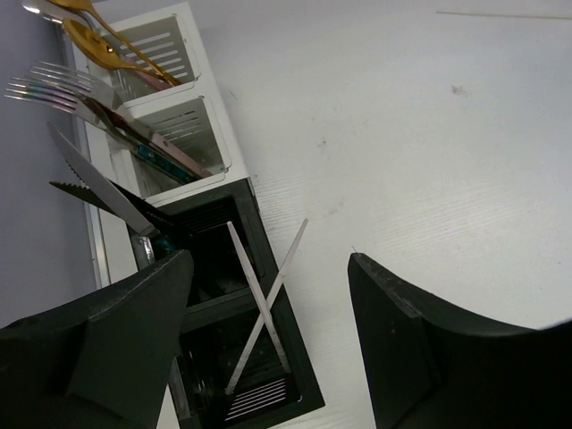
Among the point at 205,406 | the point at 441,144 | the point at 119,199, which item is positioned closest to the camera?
the point at 119,199

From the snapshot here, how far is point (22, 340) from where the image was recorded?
5.5 centimetres

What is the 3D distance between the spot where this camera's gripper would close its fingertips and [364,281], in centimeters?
4.4

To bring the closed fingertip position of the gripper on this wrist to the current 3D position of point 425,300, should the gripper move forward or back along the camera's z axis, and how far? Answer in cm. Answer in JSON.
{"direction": "back", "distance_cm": 5.9}

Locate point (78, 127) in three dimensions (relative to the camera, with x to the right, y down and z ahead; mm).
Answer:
(-270, -123, 457)

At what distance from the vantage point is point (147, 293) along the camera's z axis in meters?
0.10

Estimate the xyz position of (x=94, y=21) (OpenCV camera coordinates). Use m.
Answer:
(-0.176, -0.186, 0.323)

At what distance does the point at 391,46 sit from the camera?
1.537ft

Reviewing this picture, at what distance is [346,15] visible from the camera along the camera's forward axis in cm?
47.9

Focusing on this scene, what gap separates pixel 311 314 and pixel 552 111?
0.41 meters

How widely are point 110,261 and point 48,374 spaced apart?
1.273 feet

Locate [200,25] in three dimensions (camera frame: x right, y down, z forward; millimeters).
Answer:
(-112, -268, 477)

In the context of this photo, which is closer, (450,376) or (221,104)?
(450,376)

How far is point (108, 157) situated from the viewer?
299mm

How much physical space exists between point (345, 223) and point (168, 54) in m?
0.27

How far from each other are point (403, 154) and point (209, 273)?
27.6 centimetres

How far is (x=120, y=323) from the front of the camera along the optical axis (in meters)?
0.09

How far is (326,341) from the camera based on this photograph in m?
0.39

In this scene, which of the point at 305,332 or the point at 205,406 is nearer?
the point at 205,406

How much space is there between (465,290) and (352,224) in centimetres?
14.9

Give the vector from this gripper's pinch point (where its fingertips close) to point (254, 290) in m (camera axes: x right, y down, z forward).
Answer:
(-0.013, 0.030, 0.087)

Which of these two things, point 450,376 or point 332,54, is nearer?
point 450,376

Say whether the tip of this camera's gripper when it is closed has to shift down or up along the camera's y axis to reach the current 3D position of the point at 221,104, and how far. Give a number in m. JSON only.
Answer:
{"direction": "up", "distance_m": 0.119}

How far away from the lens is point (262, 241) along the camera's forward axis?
280 millimetres

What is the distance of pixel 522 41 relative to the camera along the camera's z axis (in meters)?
0.47

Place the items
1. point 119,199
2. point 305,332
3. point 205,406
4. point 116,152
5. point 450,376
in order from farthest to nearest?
point 305,332, point 116,152, point 205,406, point 119,199, point 450,376

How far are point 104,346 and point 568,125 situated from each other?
567 mm
